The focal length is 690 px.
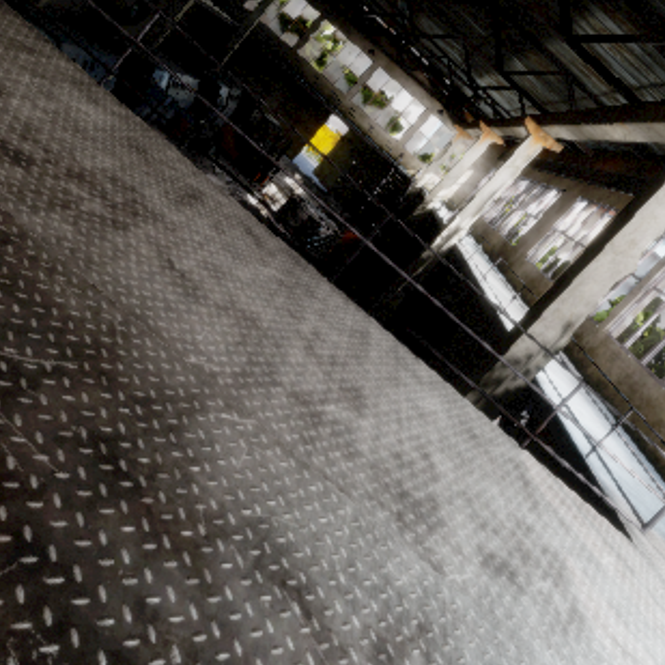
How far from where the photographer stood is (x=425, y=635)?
2.32m

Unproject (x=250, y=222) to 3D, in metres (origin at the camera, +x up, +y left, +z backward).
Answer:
(0.77, 0.55, -4.69)

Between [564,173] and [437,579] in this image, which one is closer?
[437,579]

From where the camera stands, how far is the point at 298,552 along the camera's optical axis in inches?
85.3

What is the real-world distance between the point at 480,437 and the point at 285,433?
2263 mm

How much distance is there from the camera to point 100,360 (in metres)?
2.17

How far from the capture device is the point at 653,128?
970cm

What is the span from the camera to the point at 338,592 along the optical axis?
2.16 m

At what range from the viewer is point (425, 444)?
3717mm

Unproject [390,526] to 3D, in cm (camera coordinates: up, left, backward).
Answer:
(-69, -22, -272)

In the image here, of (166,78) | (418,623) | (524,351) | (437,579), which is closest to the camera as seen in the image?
(418,623)

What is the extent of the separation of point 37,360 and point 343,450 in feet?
4.42

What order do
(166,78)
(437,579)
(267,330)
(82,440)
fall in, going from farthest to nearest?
(166,78) → (267,330) → (437,579) → (82,440)

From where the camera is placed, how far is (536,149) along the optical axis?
56.2ft

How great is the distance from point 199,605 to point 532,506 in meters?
2.94

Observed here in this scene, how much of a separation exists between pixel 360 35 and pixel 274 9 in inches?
258

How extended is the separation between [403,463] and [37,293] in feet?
5.90

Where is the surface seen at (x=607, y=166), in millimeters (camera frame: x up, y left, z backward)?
(5223, -8661, -20576)

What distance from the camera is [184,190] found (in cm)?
416

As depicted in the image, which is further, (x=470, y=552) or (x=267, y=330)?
(x=267, y=330)

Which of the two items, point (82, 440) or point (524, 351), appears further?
point (524, 351)

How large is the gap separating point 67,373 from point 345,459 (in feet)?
4.06

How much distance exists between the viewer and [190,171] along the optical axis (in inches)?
182
